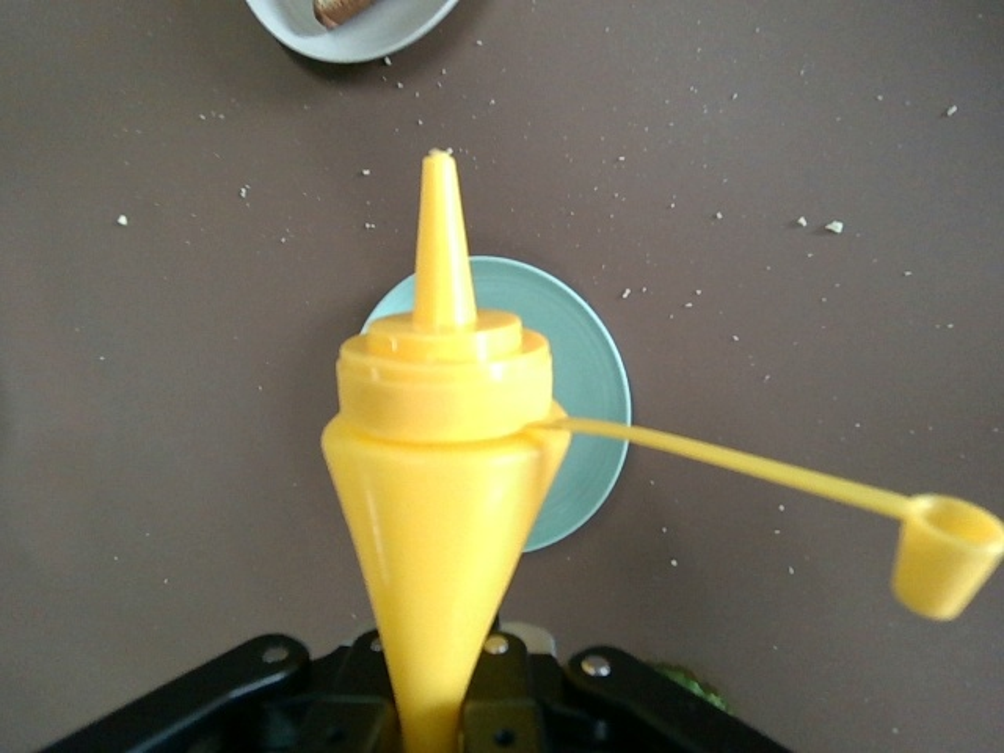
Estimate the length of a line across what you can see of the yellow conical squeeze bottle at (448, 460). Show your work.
Real size ≈ 4.1 cm
Edge pixels: (333, 418), (544, 496)
Apparent size = sqrt((544 - 333)^2 + (496 - 418)^2) = 225 px
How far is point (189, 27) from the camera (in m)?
0.460
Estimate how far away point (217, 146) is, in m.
0.467
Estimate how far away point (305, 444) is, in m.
0.480
